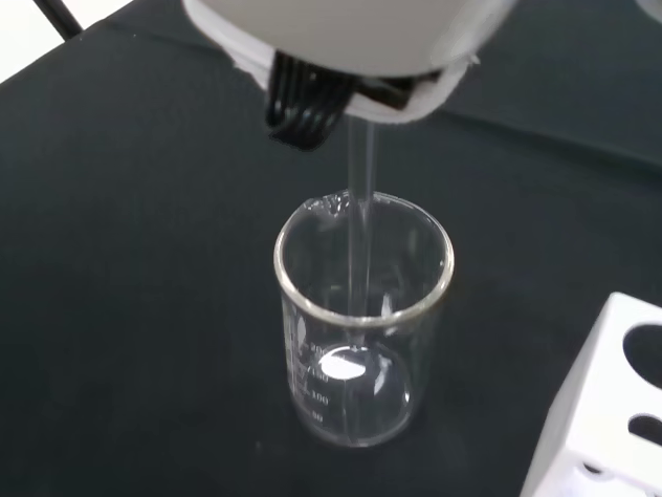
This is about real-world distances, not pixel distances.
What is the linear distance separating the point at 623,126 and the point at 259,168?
0.261 metres

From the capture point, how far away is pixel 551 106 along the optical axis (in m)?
0.477

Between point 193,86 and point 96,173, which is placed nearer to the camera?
point 96,173

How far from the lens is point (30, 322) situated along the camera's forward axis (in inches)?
13.35

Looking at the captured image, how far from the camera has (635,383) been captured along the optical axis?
0.215 m

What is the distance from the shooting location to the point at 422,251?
25.7 centimetres

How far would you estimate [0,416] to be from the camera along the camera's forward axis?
0.301m

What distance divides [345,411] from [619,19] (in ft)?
1.559

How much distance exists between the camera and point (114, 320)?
0.340m

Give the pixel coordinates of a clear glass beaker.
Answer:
(362, 329)

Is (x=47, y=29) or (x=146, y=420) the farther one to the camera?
(x=47, y=29)

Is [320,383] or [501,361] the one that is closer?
[320,383]

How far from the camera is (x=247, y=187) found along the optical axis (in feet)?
1.359

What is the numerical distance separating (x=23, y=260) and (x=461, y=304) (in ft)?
0.814

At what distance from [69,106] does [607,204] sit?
37.9cm

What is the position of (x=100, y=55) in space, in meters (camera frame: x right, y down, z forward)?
(-0.187, -0.157, 0.525)

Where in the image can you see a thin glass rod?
(360, 232)

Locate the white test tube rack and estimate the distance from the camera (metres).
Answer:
(610, 412), 0.208 metres

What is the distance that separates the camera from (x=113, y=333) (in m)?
0.334

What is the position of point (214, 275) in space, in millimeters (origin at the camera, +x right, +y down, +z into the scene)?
(-66, 15, 362)
